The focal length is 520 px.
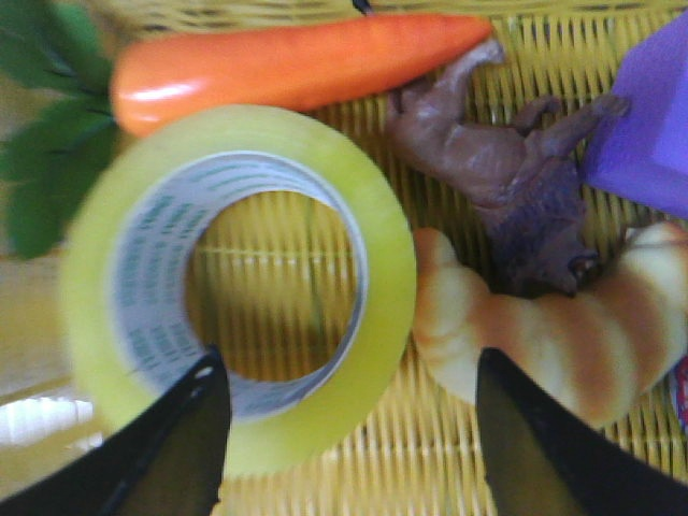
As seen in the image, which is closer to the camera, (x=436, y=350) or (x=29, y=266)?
(x=436, y=350)

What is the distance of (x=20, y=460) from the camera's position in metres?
0.214

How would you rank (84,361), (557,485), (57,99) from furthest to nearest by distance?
(57,99), (84,361), (557,485)

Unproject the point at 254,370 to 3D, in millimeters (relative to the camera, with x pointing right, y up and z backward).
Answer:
(-39, -51, -219)

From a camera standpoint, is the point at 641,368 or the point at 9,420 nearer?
the point at 641,368

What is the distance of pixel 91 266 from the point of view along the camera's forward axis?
170 millimetres

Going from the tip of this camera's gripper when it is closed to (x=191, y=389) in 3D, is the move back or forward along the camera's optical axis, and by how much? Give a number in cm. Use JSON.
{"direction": "back", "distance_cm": 2.2}

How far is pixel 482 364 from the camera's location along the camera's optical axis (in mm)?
109

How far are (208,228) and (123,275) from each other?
0.055 metres

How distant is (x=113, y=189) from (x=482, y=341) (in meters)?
0.136

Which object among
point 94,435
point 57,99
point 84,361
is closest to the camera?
point 84,361

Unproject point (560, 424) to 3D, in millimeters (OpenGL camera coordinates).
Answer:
(34, -28, -84)

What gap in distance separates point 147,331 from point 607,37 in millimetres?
225

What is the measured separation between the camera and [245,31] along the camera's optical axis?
19.9 cm

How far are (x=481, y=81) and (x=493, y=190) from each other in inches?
2.18

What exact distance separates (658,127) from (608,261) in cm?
5.9

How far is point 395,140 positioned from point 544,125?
0.063 meters

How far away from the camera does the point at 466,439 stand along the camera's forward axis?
0.717 ft

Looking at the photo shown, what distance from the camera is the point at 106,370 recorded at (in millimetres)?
164

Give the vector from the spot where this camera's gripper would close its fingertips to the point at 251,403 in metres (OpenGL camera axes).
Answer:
(-0.033, -0.020, -0.057)

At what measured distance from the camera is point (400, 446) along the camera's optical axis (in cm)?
21.8

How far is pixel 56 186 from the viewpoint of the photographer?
0.642 ft

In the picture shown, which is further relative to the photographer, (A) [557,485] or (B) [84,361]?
(B) [84,361]

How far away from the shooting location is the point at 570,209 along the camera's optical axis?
204 mm

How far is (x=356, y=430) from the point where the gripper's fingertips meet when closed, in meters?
0.109

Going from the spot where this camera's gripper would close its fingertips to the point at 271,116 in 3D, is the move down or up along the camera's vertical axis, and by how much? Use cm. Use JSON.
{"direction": "up", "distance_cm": 7.5}

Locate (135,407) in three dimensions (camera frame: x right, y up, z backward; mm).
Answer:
(-65, -49, -162)
